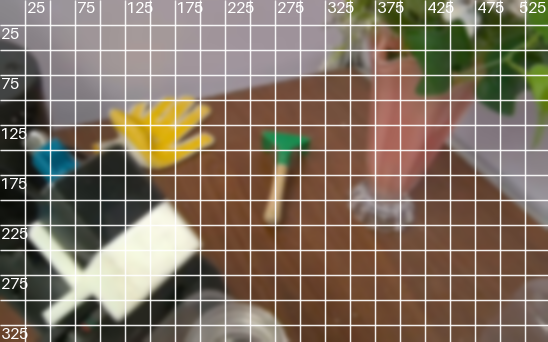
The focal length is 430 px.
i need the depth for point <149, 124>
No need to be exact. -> 70 cm.
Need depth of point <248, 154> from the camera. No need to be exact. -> 68 cm.
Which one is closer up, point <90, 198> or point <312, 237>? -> Point <90, 198>.
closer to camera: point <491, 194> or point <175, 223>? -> Point <175, 223>.
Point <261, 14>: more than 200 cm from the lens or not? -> No.
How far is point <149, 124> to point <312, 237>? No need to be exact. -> 32 cm.
